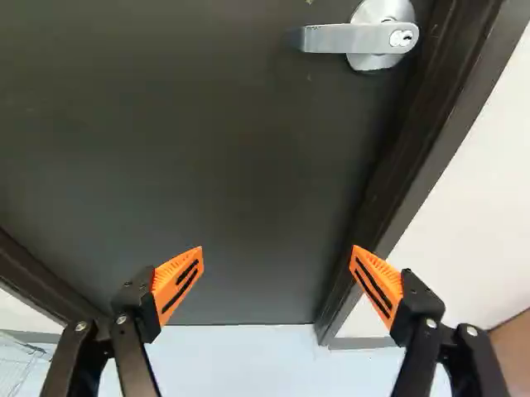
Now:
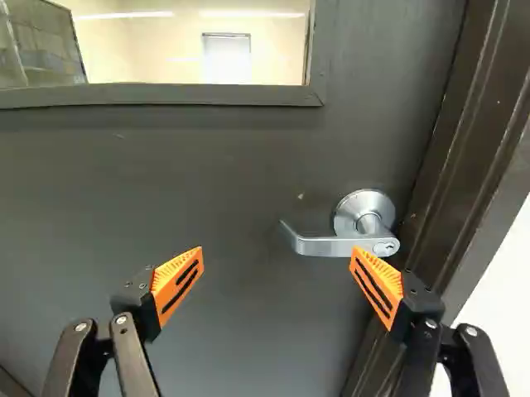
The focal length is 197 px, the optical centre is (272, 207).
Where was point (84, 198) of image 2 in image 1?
[71, 12]
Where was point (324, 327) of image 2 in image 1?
[324, 192]
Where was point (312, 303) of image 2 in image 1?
[315, 161]
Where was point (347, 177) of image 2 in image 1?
out of view
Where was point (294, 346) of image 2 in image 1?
[295, 214]
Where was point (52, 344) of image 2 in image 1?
[67, 215]
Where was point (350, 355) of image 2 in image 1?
[347, 224]
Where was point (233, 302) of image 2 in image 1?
[237, 159]
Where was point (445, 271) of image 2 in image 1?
[461, 74]
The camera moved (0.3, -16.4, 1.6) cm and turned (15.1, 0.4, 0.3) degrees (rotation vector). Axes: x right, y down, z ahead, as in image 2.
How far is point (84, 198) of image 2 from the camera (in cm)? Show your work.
Match in image 1: (71, 12)
Lens distortion: too large to triangulate
Estimated depth: about 27.2 cm
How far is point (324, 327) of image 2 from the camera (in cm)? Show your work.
Match in image 1: (324, 192)
Lens distortion: small
Corrected for the turn = (324, 192) rotated by (-15.1, -0.4, -0.3) degrees = (323, 244)
Disparity in y = 244 - 327 = -83 px
Pixels from centre = 244 - 207 = 37 px
Depth = (focal length * move down - pixels from centre * move ahead) / disparity = (197 * (-16.4) - 37 * 1.6) / (-83) = (-3230.8 - 59.2) / (-83) = -3290 / (-83) = 39.6 cm
